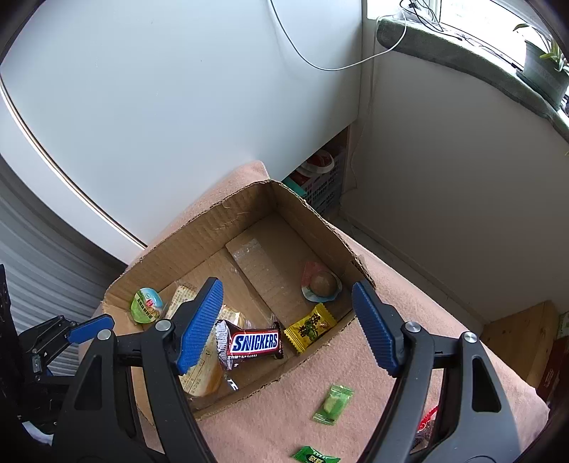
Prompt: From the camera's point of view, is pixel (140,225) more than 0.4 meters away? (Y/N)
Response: N

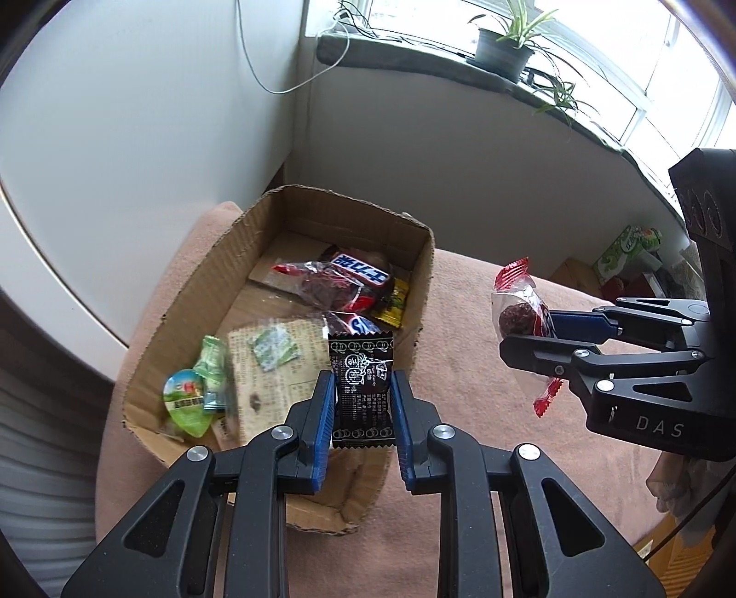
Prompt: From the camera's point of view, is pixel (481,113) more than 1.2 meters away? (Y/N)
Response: N

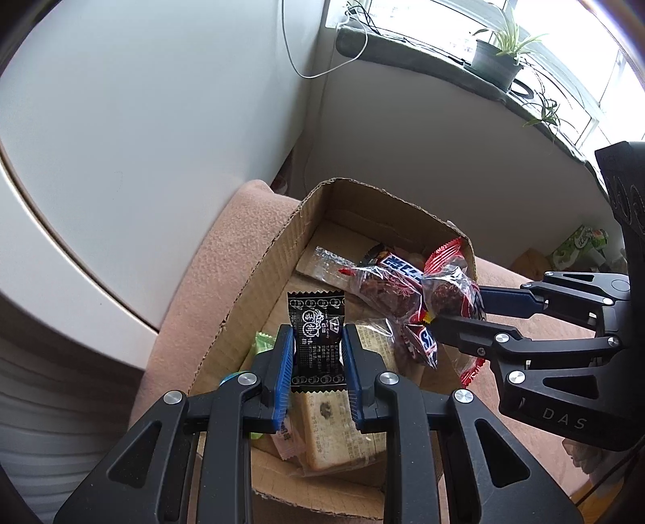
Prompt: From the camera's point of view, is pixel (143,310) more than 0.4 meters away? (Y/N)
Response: N

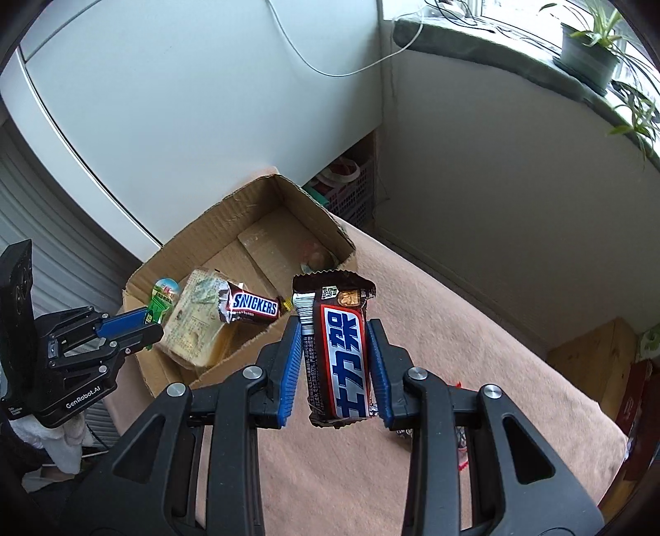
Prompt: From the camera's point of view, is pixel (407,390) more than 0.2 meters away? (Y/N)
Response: N

